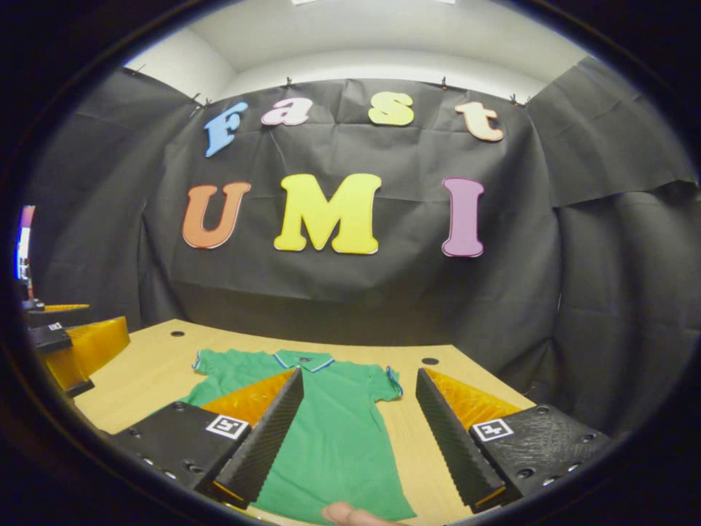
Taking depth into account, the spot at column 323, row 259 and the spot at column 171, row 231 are 71.2cm apart.
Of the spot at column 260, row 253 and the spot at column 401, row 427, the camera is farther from the spot at column 260, row 253.
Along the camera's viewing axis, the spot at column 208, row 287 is 76.2cm out.
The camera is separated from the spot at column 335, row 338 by 77.8cm.
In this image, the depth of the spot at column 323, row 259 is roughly 77.1cm.
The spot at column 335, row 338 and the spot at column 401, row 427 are 47.9cm apart.
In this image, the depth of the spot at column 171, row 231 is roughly 78.7cm.
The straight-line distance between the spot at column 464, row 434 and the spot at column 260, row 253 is 81.6cm.
